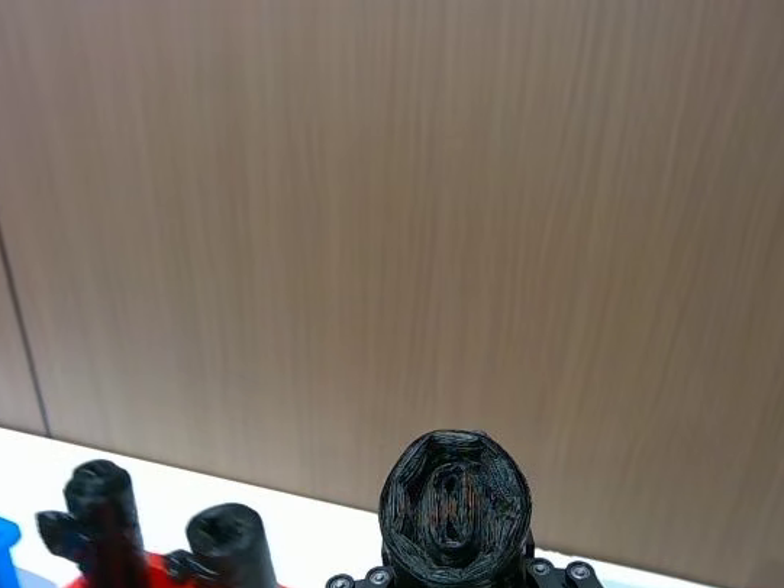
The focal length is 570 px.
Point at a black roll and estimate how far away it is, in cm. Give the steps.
Position in the image: (455, 500)
Edge pixels: (383, 538), (525, 538)
Size in pixels = 525 - 383 = 142 px
Actual size ~ 3.2 cm
Depth = focal length * actual size / size in pixels = 570 * 3.2 / 142 = 12.8 cm
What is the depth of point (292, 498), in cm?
59.0
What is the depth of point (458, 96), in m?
0.411
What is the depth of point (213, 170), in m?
0.476
